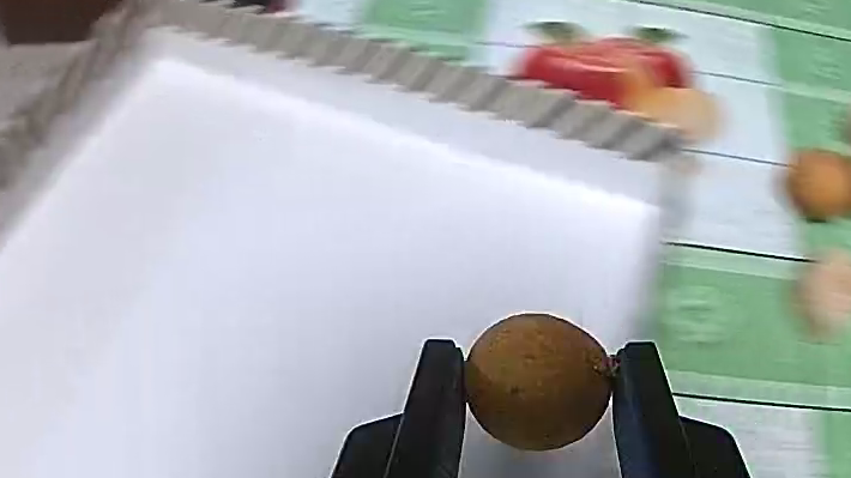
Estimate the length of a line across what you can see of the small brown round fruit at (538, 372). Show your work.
Actual size ≈ 2.4 cm
Endpoints: (538, 314), (538, 451)
Apparent size = 451 - 314 = 137 px
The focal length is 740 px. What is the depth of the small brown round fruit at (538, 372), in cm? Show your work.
Depth = focal length * actual size / apparent size = 740 * 2.4 / 137 = 13.0 cm
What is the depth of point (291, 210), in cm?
24.8
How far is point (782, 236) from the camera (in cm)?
26.8
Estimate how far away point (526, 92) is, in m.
0.255
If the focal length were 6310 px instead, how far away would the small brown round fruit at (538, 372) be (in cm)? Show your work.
Depth = focal length * actual size / apparent size = 6310 * 2.4 / 137 = 110.5 cm
